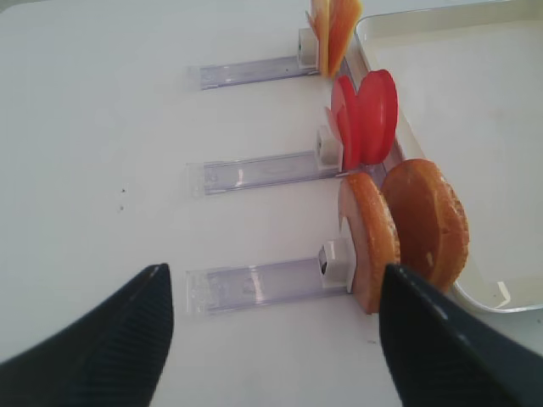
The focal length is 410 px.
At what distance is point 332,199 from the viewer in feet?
1.233

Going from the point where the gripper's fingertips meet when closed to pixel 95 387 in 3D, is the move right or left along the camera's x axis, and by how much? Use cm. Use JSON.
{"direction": "left", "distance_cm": 3.2}

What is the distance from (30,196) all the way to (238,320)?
0.775 feet

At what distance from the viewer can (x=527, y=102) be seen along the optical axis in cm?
42.9

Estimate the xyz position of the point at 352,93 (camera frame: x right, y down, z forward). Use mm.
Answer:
(67, -77, 349)

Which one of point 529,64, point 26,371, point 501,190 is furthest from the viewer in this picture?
point 529,64

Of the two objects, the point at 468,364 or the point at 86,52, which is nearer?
the point at 468,364

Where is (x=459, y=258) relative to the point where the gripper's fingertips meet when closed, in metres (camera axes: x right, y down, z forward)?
(0.109, 0.015, 0.126)

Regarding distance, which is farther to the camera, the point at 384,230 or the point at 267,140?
the point at 267,140

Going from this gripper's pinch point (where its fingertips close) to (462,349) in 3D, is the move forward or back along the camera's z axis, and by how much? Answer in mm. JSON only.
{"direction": "back", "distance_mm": 46}

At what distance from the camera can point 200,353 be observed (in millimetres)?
303

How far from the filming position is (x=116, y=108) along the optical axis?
46.1cm

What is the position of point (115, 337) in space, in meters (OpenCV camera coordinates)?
(-0.031, 0.030, 0.083)

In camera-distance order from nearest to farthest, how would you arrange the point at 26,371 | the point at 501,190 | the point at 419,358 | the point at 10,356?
the point at 26,371, the point at 419,358, the point at 10,356, the point at 501,190

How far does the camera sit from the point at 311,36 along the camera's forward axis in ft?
1.483

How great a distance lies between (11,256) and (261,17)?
1.314ft

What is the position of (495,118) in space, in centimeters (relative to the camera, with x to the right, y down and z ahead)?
(22.3, -6.7, 42.0)

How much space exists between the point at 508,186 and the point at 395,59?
19.5 cm

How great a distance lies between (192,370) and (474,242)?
243 millimetres

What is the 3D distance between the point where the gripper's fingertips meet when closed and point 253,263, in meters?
0.224

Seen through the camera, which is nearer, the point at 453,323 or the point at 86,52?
the point at 453,323

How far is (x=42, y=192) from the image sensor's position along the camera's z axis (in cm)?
39.8

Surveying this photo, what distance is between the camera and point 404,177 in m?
0.287

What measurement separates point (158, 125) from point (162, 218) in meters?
0.118

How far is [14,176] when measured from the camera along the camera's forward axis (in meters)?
0.410

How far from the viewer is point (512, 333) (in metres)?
0.301

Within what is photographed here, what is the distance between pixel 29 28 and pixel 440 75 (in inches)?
20.87
